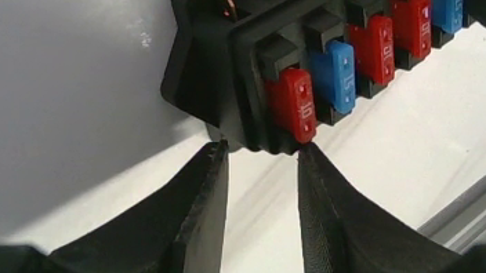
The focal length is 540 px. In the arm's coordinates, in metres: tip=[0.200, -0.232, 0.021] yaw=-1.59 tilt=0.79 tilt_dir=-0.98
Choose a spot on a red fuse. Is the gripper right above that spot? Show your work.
Red fuse: pixel (292, 101)
Going straight down, the gripper lands at: (210, 126)
Offset right in the image: about 0.000 m
Offset up in the image: about 0.023 m
Image right, in the arm's axes = (cos(yaw), sin(yaw)) = (cos(-1.59), sin(-1.59)) = (-0.019, -1.000)
Image up, in the arm's axes = (-sin(yaw), cos(yaw)) = (1.000, -0.019)
Move = offset right * image right + offset up * image up = 0.000 * (-0.019, -1.000) + 0.023 * (1.000, -0.019) = (0.023, 0.000) m
Target = tip + move = (0.200, -0.232) + (0.023, 0.000) = (0.223, -0.232) m
Distance to move = sqrt(0.023^2 + 0.000^2) = 0.023 m
Lined up (within 0.02 m)? 0.023 >= 0.02, so no
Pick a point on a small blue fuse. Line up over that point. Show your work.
Small blue fuse: pixel (334, 65)
Going straight down, the gripper lands at: (210, 126)
Offset right in the image: about 0.013 m
Offset up in the image: about 0.028 m
Image right, in the arm's axes = (cos(yaw), sin(yaw)) = (cos(-1.59), sin(-1.59)) = (-0.019, -1.000)
Image up, in the arm's axes = (-sin(yaw), cos(yaw)) = (1.000, -0.019)
Move = offset right * image right + offset up * image up = 0.013 * (-0.019, -1.000) + 0.028 * (1.000, -0.019) = (0.028, -0.014) m
Target = tip + move = (0.200, -0.232) + (0.028, -0.014) = (0.228, -0.246) m
Distance to move = sqrt(0.028^2 + (-0.014)^2) = 0.031 m
Lined up already (within 0.02 m)? 0.031 >= 0.02, so no
